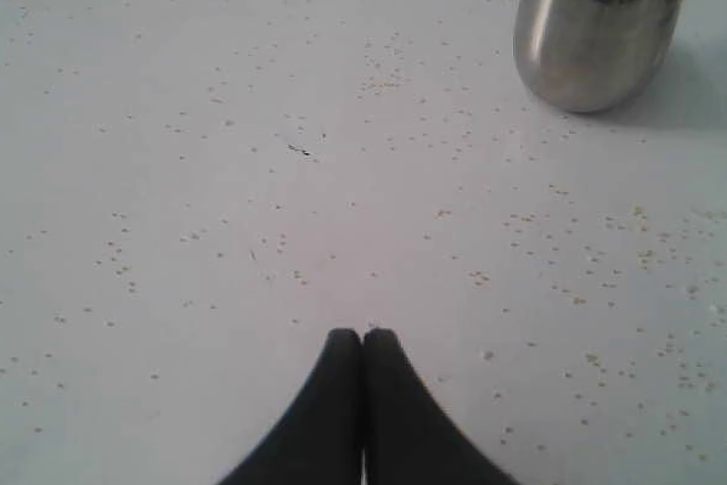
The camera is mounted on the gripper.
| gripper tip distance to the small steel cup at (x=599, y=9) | 22 cm |
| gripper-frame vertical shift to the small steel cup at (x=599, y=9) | 6 cm up |
